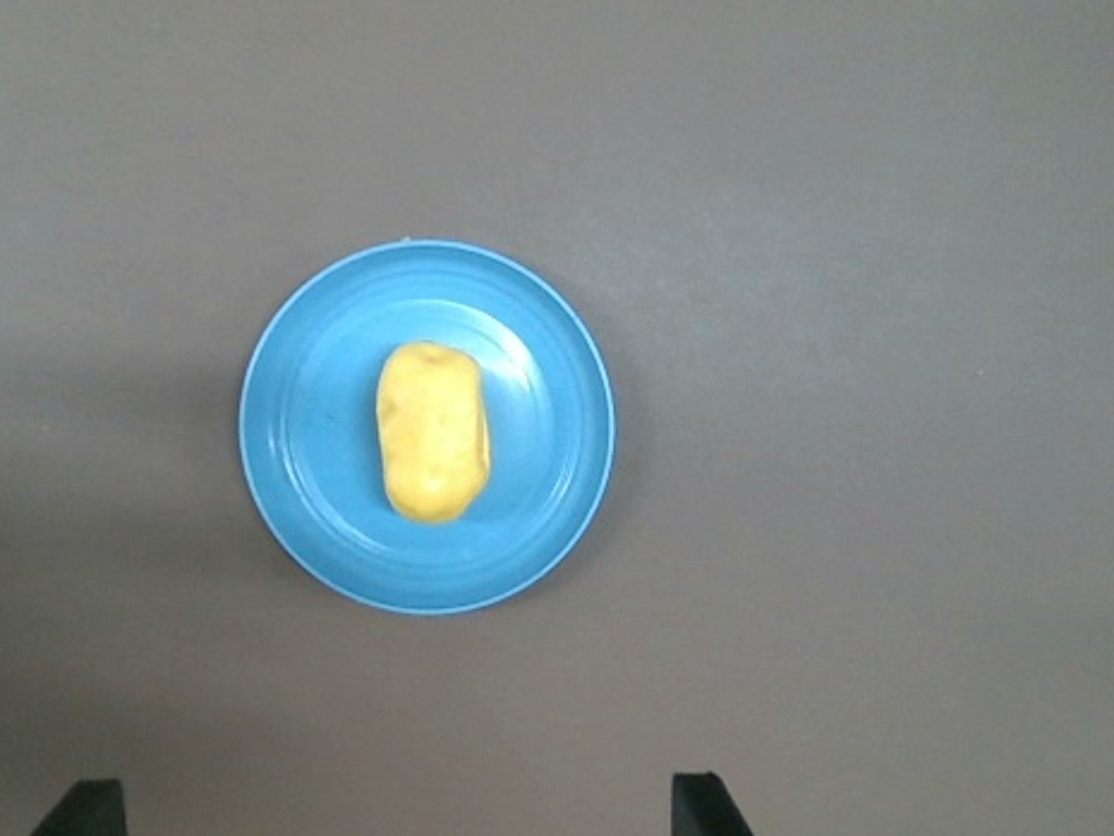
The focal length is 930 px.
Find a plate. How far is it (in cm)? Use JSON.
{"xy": [458, 295], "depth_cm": 48.9}
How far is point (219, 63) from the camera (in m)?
0.490
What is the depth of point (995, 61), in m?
0.470
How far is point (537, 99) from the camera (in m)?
0.484
